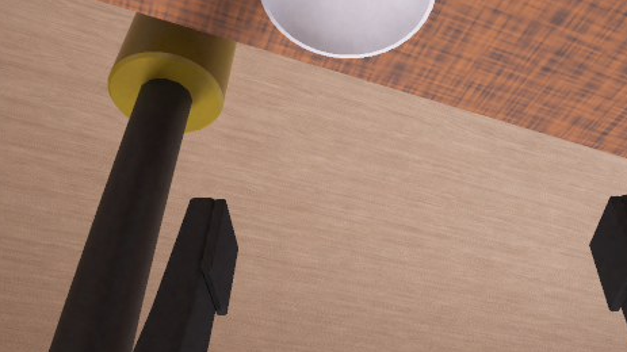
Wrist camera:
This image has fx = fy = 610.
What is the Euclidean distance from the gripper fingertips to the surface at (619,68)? The surface at (619,68) sits 428 millimetres from the gripper's fingertips.
